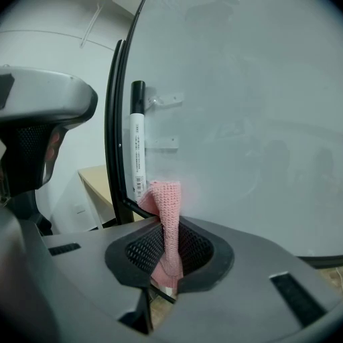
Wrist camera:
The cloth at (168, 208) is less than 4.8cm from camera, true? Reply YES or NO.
NO
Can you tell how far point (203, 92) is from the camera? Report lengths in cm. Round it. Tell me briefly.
From where the picture was taken, point (203, 92) is about 6cm away.
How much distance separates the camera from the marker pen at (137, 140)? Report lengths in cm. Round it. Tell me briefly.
From the lens, the marker pen at (137, 140) is about 10cm away.
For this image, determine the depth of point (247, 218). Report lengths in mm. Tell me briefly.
The range from the camera to point (247, 218) is 63mm.
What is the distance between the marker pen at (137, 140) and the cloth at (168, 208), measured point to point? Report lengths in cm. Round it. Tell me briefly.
As the crow flies, the marker pen at (137, 140) to the cloth at (168, 208) is 7cm.
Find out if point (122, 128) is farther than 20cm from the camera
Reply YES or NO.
NO
